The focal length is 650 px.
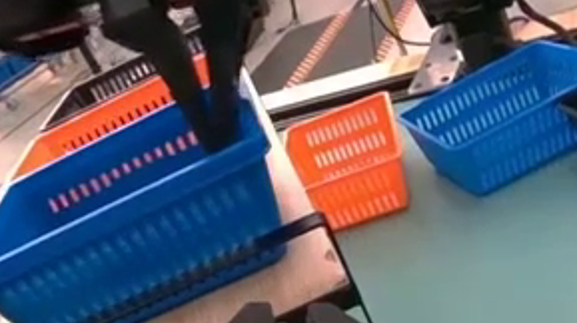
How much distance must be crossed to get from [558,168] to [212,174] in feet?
1.216

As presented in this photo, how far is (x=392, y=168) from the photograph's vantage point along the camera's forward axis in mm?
554

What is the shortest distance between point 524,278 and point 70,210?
29.6 cm

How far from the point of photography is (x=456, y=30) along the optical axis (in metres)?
0.708

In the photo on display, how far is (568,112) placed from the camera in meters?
0.516

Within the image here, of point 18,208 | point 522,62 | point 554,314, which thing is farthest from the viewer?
point 522,62

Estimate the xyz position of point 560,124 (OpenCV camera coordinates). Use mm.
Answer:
(212, -28, 531)

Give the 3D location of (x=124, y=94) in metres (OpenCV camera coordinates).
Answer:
(-0.118, -0.047, 0.461)

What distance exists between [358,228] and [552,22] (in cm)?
33.9

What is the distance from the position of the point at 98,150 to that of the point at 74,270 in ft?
0.355

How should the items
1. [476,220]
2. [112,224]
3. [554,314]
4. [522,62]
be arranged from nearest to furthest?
[112,224]
[554,314]
[476,220]
[522,62]

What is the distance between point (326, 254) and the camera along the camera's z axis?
0.277 metres

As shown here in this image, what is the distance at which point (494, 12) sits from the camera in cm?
69.2

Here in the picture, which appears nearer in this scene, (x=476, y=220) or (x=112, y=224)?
(x=112, y=224)

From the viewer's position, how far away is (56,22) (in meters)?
0.288

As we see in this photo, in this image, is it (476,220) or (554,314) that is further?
(476,220)

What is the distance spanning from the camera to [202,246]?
0.858 ft

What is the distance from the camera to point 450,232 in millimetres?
516

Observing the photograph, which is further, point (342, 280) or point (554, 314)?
point (554, 314)

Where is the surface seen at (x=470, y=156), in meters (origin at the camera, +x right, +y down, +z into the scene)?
(0.142, -0.003, 0.528)

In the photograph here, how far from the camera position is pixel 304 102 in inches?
33.67

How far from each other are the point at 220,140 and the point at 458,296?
23.6cm
